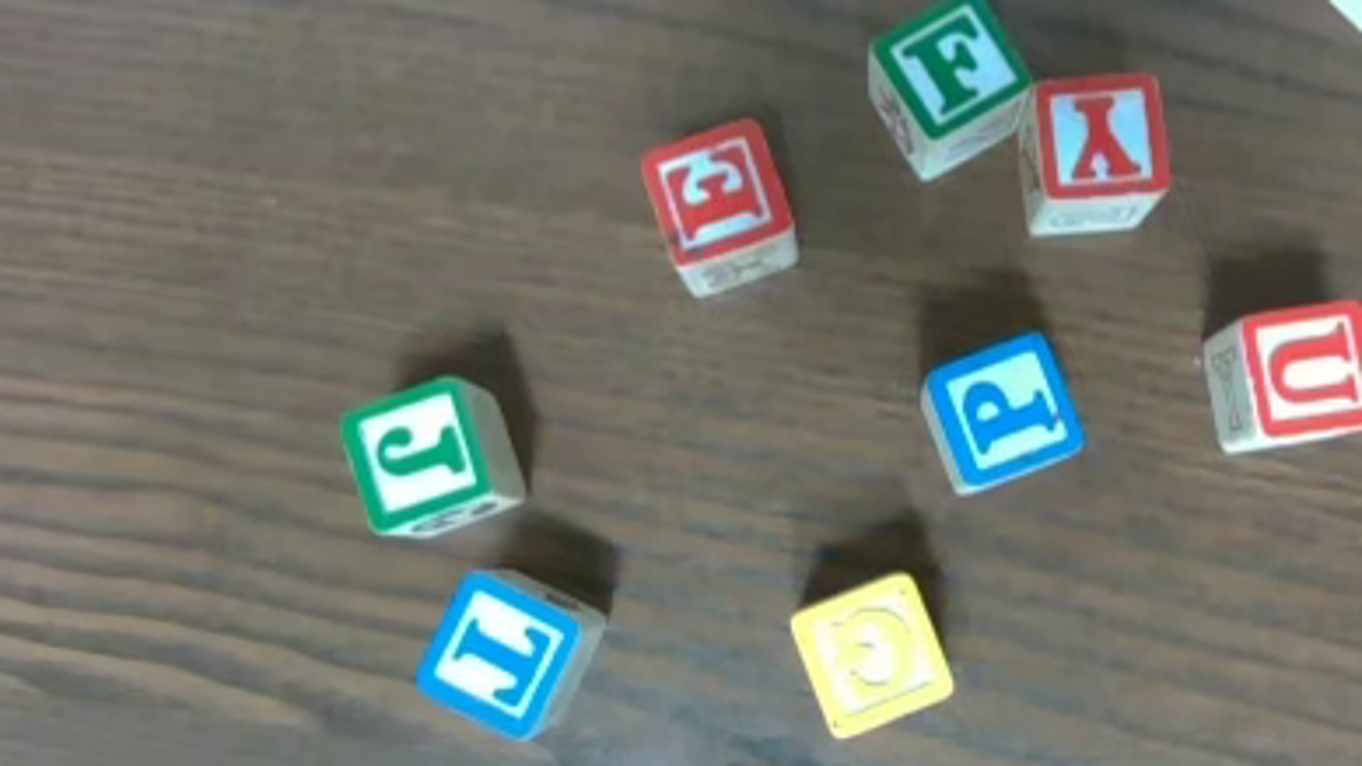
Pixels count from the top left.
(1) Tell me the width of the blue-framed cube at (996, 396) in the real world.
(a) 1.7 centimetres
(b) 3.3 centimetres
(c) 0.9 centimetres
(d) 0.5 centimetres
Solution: b
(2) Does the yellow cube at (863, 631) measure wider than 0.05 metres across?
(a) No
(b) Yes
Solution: a
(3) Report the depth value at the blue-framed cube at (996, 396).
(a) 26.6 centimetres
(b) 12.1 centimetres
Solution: a
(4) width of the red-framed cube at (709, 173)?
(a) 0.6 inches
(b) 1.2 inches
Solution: b
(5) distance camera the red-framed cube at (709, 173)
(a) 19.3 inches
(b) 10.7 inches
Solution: b
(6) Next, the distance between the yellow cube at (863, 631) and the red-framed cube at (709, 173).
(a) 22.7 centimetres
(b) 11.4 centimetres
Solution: b
